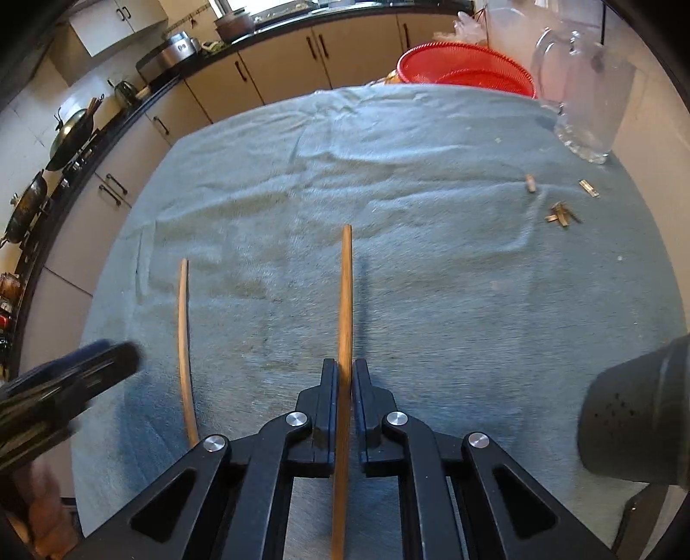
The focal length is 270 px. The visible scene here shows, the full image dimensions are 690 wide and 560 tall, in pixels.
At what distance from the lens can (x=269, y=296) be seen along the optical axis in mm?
178

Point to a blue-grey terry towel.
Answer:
[431,267]

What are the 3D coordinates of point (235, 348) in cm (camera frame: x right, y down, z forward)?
(-7.1, 3.4, 16.8)

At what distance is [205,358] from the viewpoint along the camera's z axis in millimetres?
171

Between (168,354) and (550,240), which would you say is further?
(168,354)

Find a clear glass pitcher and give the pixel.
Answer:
[586, 94]

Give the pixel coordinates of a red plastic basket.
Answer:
(466, 71)

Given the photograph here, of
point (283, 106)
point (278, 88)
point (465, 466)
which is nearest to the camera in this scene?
point (465, 466)

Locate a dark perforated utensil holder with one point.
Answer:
[634, 418]

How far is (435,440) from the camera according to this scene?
69mm

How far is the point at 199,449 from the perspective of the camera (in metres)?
0.060

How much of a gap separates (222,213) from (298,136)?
4.78 inches

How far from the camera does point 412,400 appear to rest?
0.436 feet

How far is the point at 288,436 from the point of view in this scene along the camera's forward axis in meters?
0.071

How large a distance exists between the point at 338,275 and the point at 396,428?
113 millimetres

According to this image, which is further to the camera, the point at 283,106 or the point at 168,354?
the point at 283,106

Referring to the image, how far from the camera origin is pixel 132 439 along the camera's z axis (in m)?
0.156

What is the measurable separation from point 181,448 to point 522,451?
22.5 cm

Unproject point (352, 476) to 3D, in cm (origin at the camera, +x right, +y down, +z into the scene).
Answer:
(0.7, 9.8, 12.2)

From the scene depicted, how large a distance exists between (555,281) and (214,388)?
0.244 m

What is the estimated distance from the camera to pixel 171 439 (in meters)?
0.151
